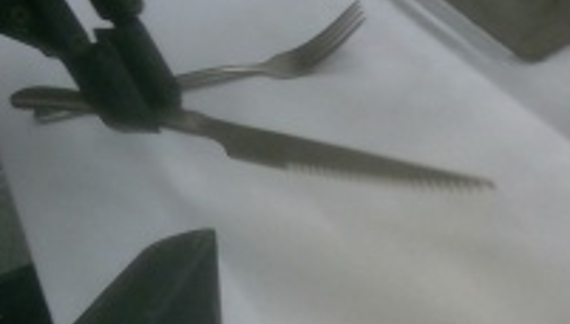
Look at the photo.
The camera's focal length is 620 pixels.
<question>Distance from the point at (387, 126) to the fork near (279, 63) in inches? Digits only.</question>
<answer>3.1</answer>
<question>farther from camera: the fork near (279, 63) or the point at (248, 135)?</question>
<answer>fork near (279, 63)</answer>
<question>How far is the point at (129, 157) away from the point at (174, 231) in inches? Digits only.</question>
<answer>2.4</answer>
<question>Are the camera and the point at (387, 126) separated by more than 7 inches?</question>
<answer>yes</answer>
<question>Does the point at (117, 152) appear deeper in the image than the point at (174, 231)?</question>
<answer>yes</answer>
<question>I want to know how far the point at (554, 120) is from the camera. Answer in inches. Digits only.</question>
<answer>11.5</answer>
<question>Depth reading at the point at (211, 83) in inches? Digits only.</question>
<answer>14.1</answer>
